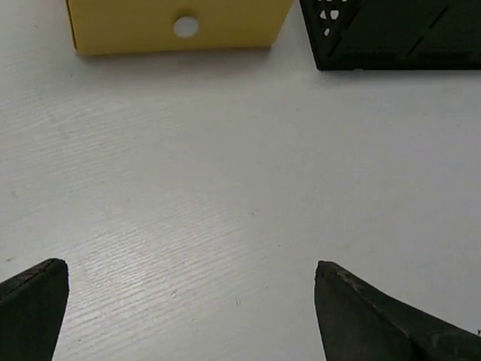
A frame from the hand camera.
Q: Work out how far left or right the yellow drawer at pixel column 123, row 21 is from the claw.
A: Left by 6.2 centimetres
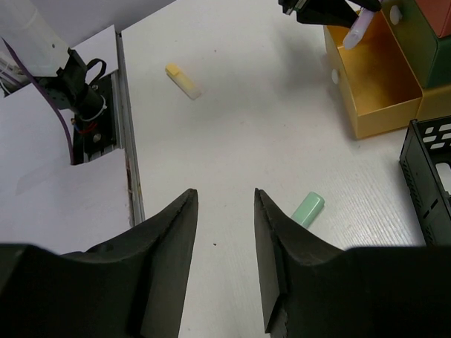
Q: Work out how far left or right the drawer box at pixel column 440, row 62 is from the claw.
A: Right by 20.5 centimetres
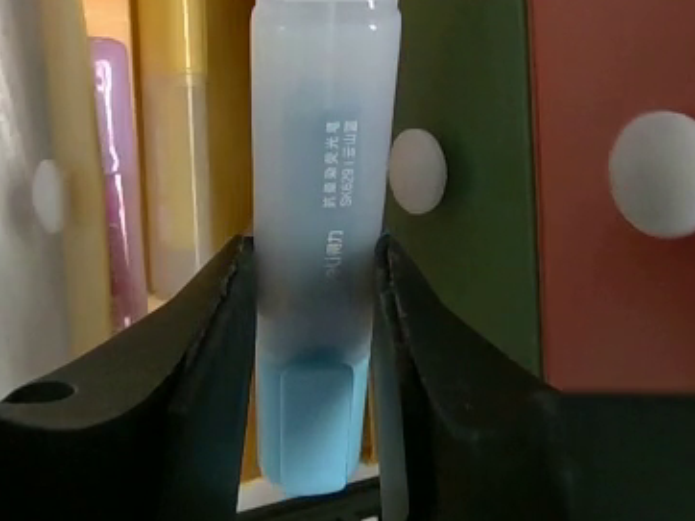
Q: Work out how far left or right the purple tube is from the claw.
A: Left by 7.7 centimetres
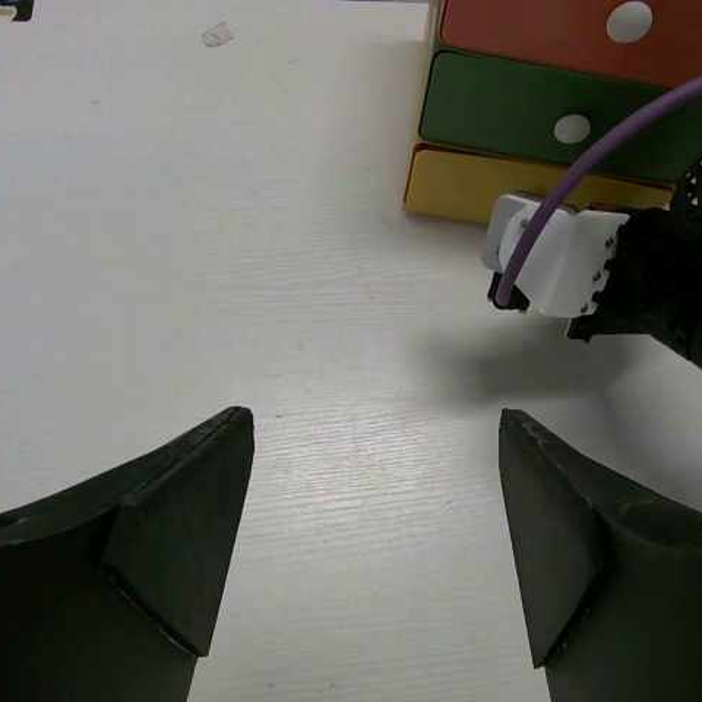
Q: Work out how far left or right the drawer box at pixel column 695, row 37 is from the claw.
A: Right by 15.9 centimetres
